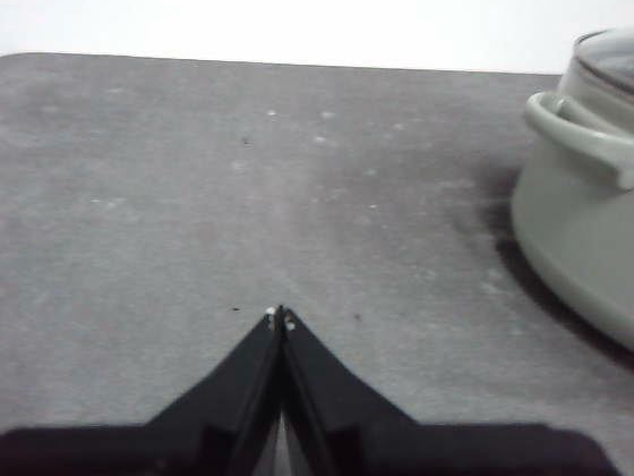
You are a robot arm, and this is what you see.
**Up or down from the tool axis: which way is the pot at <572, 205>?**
To aim directly at the pot at <572, 205>, the end effector must shift, in its own frame, down.

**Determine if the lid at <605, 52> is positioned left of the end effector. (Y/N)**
N

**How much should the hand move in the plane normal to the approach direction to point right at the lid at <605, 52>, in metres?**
Move the gripper 0.203 m right and 0.058 m up.

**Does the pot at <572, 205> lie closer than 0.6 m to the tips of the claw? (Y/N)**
Y

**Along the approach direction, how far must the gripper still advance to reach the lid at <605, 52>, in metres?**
Around 0.224 m forward.

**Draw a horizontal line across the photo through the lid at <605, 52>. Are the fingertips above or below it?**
In the photo, the fingertips are below the lid at <605, 52>.

